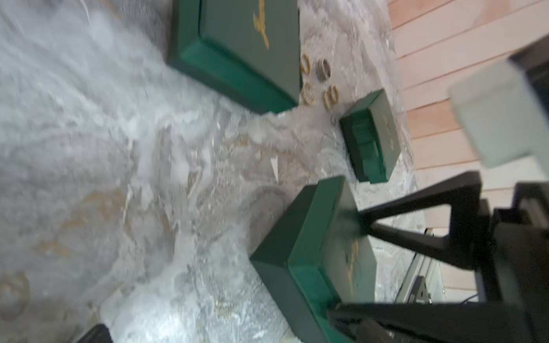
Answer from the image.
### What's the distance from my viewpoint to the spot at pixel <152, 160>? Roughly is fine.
approximately 12 centimeters

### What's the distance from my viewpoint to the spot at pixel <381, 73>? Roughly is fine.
approximately 51 centimeters

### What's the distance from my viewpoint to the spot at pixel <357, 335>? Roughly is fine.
approximately 10 centimeters

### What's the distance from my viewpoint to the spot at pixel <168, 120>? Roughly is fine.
approximately 13 centimeters

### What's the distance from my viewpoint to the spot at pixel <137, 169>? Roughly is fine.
approximately 12 centimeters

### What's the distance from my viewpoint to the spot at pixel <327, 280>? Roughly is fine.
approximately 14 centimeters

